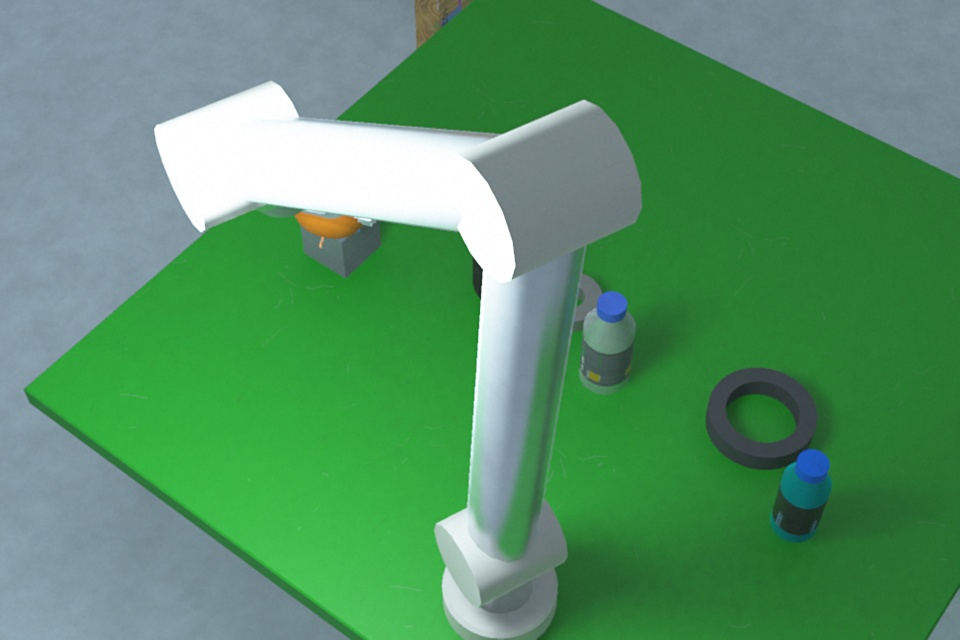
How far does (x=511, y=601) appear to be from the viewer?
4.394ft

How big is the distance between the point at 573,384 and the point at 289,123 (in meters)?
0.626

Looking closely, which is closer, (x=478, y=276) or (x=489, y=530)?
(x=489, y=530)

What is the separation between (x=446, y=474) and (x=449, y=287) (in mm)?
244

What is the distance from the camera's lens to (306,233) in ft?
5.355

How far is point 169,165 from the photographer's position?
1.073m

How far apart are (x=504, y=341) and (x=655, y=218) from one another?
2.465ft

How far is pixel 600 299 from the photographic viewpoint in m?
1.468

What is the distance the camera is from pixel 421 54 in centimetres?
186.9

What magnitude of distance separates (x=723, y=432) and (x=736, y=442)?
0.056ft

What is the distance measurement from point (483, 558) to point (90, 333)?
577 mm

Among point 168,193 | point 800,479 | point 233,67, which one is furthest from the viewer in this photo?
point 233,67

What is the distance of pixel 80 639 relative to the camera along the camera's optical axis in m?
2.382

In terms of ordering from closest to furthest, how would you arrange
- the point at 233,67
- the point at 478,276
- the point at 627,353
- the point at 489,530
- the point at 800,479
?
1. the point at 489,530
2. the point at 800,479
3. the point at 627,353
4. the point at 478,276
5. the point at 233,67

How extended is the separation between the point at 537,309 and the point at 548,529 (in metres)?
0.393

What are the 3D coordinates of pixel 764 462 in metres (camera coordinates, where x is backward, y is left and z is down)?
(-1.477, -0.288, 0.144)

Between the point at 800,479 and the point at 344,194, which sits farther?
the point at 800,479

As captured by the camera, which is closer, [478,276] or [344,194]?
[344,194]

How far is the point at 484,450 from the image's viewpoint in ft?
3.678

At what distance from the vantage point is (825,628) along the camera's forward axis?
4.535 ft

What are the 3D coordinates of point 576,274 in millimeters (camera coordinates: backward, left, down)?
(-932, -62, -29)

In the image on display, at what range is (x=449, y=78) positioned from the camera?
1841mm

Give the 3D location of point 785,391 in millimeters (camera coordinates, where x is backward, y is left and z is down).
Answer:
(-1522, -319, 75)
